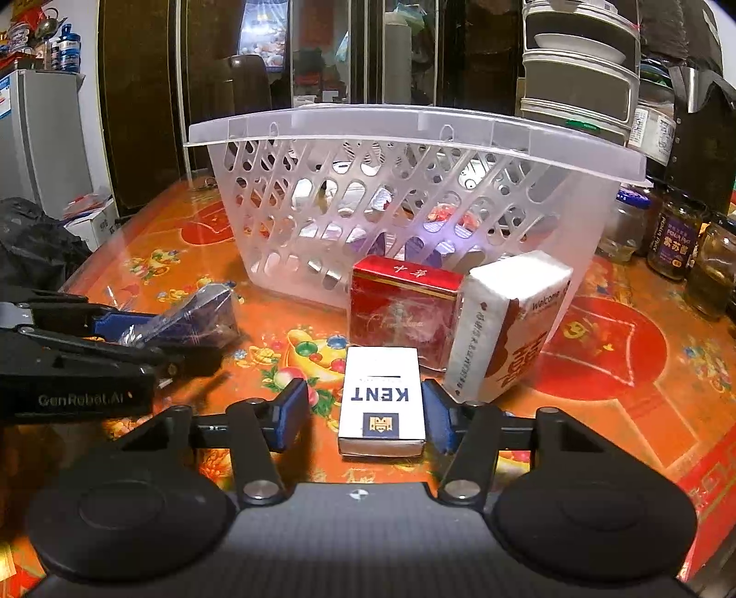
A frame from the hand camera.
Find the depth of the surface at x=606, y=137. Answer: Roughly 39.8 cm.
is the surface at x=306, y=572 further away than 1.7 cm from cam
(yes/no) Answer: Yes.
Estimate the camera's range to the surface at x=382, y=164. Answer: The depth is 15.2 cm.
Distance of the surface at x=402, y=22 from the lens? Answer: Close to 135.6 cm.
